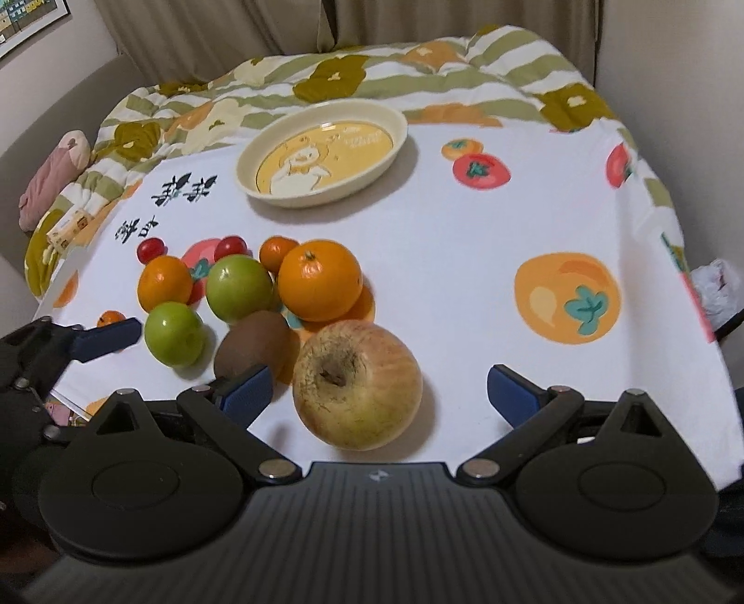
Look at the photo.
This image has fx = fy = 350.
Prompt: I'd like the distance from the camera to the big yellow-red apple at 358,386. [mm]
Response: 163 mm.

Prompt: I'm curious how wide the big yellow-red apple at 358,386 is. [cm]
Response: 7.1 cm.

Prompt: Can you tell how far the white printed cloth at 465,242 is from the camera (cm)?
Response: 27.8 cm.

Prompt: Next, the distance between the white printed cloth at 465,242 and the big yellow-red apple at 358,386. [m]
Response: 0.165 m.

